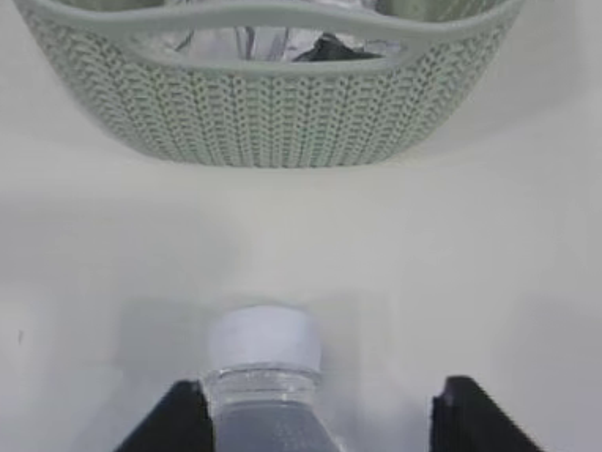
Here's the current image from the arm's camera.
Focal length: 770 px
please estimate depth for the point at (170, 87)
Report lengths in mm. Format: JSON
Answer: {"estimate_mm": 214}
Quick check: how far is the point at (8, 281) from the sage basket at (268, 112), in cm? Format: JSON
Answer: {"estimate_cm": 10.5}
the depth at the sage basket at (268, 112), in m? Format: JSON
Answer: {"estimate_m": 0.225}
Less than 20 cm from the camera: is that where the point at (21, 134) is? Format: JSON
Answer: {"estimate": false}
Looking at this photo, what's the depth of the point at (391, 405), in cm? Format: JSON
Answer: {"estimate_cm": 24.2}
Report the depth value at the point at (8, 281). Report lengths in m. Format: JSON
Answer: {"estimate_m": 0.257}
